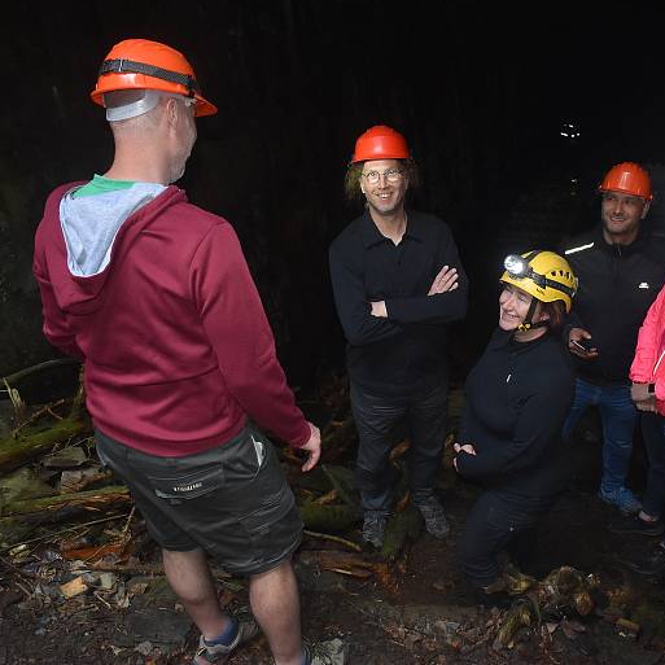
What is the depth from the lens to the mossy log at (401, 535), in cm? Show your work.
Edges: (418, 511), (379, 555)
True size across the line of sight ≈ 38.2 cm
Apparent size = √((418 - 379)² + (555 - 511)²) = 59 px
Focal length ≈ 630 px
Distance = focal length · true size / apparent size = 630 · 38.2 / 59 = 407.9 cm
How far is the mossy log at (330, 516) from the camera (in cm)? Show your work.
Edges: (300, 515), (360, 519)
True size across the line of sight ≈ 37.6 cm
Apparent size = √((360 - 300)² + (519 - 515)²) = 60 px
Distance = focal length · true size / apparent size = 630 · 37.6 / 60 = 394.8 cm
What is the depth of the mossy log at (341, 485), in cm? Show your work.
Edges: (336, 465), (354, 513)
True size across the line of sight ≈ 35.8 cm
Apparent size = √((354 - 336)² + (513 - 465)²) = 51 px
Distance = focal length · true size / apparent size = 630 · 35.8 / 51 = 442.2 cm
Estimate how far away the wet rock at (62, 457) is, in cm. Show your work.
Edges: (41, 463), (87, 454)
True size across the line of sight ≈ 28.5 cm
Apparent size = √((87 - 41)² + (463 - 454)²) = 47 px
Distance = focal length · true size / apparent size = 630 · 28.5 / 47 = 382.0 cm
